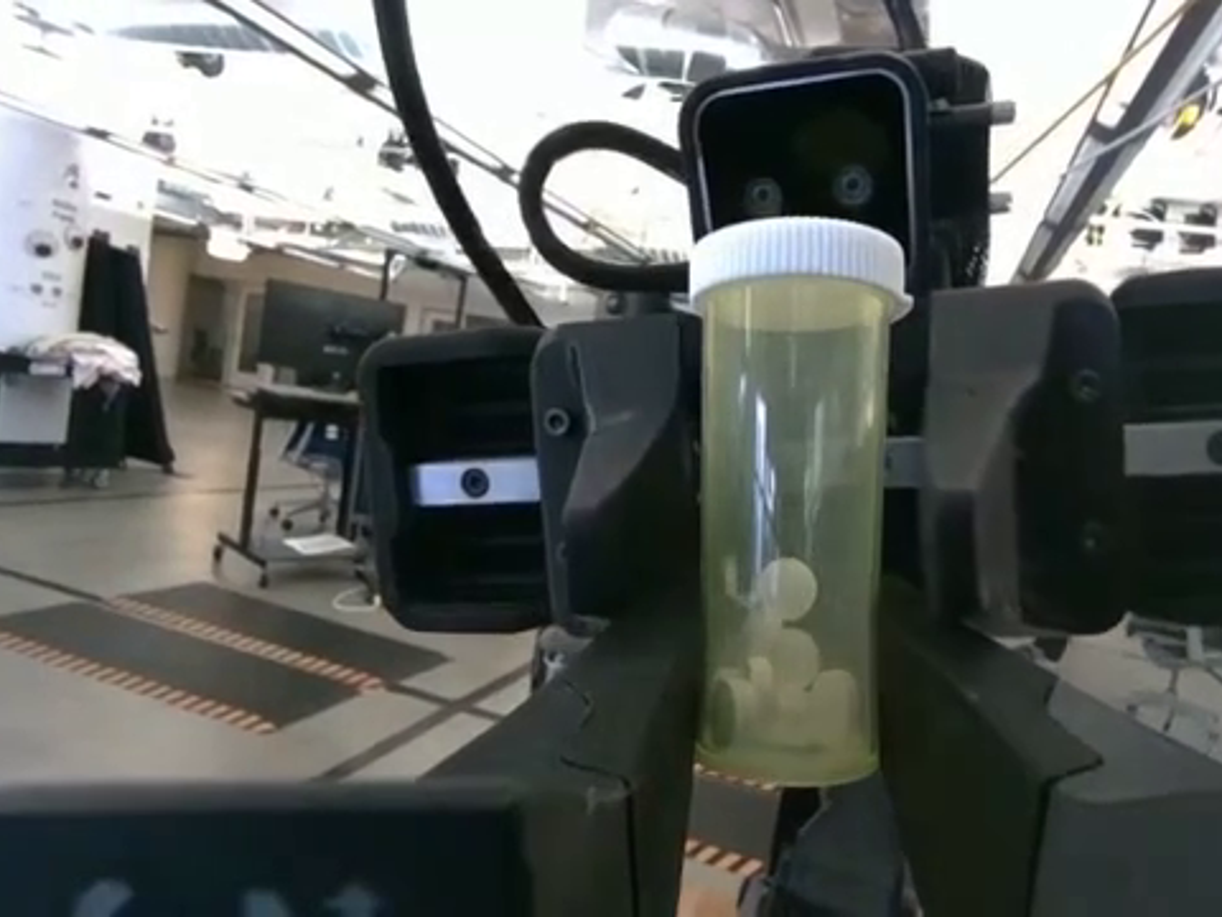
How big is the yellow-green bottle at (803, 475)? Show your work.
Real size ≈ 6.4 cm
Opposite edges: (801, 217), (807, 785)
Size in the image = √((807 - 801)² + (785 - 217)²) = 568 px
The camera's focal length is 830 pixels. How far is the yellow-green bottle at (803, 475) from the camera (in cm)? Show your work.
Depth = focal length × real size / size in the image = 830 × 6.4 / 568 = 9.4 cm
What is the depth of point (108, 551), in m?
4.40
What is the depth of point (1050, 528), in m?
0.14
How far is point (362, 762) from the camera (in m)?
2.81
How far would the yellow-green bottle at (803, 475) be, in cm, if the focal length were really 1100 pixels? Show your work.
Depth = focal length × real size / size in the image = 1100 × 6.4 / 568 = 12.4 cm
